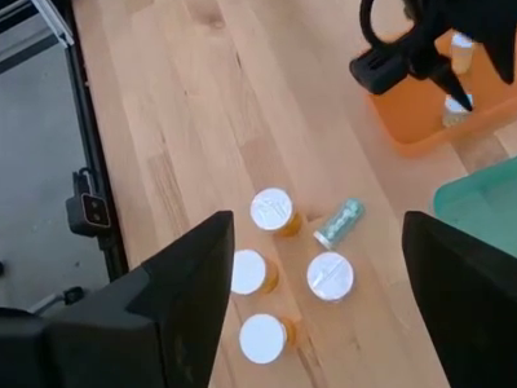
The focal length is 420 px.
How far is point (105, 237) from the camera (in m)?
0.551
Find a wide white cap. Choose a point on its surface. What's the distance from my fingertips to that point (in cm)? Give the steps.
Where the fingertips would meet: at (326, 233), depth ≈ 10.9 cm
Wide white cap: at (264, 336), depth ≈ 40.5 cm
Ahead = object depth − fingertip depth = 40.5 − 10.9 = 29.6 cm
Right of the fingertips ≈ -3.1 cm
Down from the fingertips ≈ 15.1 cm
Distance = √(ahead² + right² + down²) = √(29.6² + (-3.1)² + 15.1²) = 33.4 cm
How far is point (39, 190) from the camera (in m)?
1.633
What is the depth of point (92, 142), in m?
0.615
